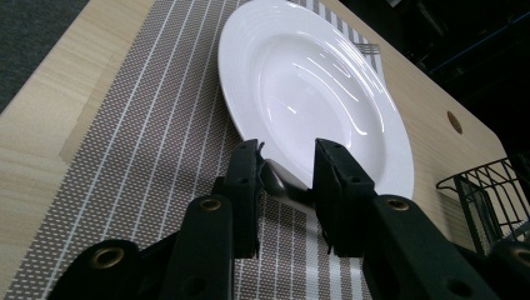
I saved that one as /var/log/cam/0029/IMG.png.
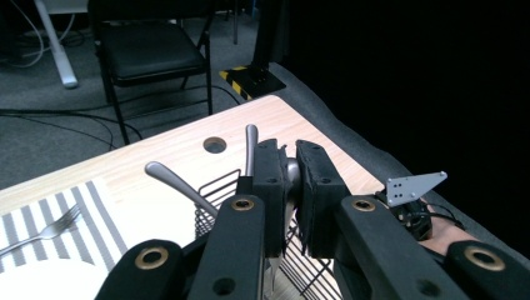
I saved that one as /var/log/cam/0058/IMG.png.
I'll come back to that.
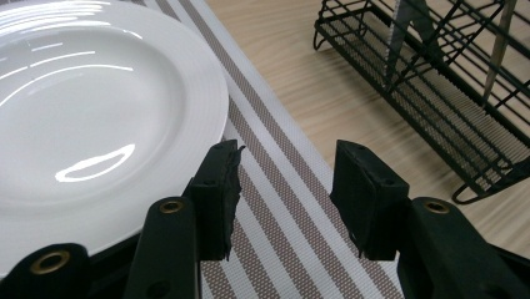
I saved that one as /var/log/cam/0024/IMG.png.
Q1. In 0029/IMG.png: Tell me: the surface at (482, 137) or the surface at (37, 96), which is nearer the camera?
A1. surface at (37, 96)

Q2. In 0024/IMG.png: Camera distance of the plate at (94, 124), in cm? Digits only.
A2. 19.8

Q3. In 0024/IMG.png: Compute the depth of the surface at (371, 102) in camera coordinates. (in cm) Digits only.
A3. 25.5

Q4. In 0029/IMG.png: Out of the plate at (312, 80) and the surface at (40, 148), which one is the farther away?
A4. plate at (312, 80)

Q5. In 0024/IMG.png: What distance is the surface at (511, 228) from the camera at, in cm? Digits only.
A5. 20.7

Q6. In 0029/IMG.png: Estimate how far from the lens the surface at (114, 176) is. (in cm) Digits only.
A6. 14.1

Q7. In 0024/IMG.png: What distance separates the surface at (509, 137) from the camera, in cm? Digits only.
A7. 25.0

